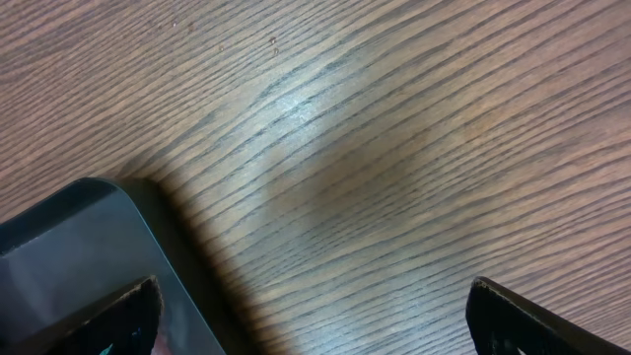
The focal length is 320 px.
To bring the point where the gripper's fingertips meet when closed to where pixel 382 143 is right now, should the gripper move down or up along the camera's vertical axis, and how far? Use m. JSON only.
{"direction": "up", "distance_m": 0.055}

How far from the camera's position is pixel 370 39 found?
0.19 metres

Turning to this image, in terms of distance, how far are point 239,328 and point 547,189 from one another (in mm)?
220

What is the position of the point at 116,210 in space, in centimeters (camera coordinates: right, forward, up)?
(-13.1, 21.3, -2.3)

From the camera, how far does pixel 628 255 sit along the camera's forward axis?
201 mm

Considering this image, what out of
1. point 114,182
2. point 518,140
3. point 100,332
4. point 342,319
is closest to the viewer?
point 100,332

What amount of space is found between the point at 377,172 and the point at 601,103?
138 mm

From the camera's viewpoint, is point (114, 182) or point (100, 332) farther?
point (114, 182)

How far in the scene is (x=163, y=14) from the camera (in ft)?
0.64

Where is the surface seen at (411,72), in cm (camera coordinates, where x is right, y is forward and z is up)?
(5.9, 19.1, 6.2)

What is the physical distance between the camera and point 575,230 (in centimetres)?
20.0

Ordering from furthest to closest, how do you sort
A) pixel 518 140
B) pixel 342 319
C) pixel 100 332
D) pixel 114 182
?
pixel 342 319 → pixel 518 140 → pixel 114 182 → pixel 100 332

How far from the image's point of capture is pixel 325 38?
19.1 cm

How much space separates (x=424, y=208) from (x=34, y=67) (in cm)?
26.6

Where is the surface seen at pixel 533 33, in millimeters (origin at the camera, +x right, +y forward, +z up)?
(128, 184, 83)

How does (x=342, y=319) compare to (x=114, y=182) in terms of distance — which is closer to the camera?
(x=114, y=182)

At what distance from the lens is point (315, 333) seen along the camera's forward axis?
0.22m

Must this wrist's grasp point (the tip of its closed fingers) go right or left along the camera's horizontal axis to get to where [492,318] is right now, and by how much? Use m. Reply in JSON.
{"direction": "right", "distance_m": 0.047}

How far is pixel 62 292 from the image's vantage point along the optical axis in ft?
0.74

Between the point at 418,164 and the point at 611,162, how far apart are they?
0.381 ft

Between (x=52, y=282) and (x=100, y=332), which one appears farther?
(x=52, y=282)

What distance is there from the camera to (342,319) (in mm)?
220

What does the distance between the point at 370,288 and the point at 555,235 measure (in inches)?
4.83

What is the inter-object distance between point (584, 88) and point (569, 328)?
18.5cm

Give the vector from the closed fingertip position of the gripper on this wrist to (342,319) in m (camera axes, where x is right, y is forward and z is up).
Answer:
(0.021, 0.125, -0.063)

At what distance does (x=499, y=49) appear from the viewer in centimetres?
18.6

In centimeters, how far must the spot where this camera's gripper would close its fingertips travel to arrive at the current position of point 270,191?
11.9
